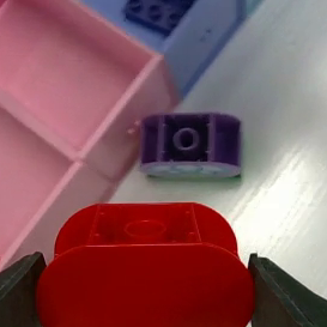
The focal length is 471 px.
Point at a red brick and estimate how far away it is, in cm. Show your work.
Location: (141, 309)
Endpoints: (38, 284), (251, 280)
Size in the image = √((251 - 38)² + (284 - 280)²) = 213 px
Actual size ≈ 6.0 cm
Distance = focal length × actual size / size in the image = 471 × 6.0 / 213 = 13.3 cm
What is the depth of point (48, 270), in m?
0.132
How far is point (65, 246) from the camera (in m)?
0.150
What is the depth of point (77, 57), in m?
0.347
